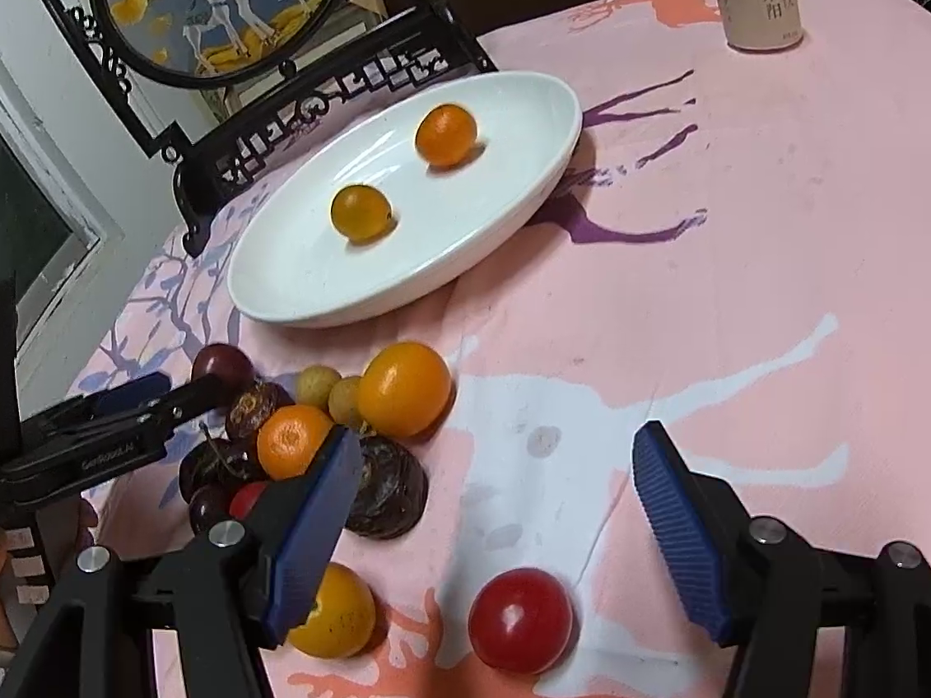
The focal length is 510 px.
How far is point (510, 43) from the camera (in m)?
0.526
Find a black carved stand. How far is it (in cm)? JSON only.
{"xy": [422, 41], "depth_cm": 48.4}
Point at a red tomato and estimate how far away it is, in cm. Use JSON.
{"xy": [523, 621], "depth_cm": 11.4}
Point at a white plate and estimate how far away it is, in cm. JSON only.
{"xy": [294, 272], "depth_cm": 33.2}
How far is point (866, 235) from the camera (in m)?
0.173
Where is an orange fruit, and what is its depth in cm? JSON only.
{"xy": [404, 390], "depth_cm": 18.9}
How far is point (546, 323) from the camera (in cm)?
21.8
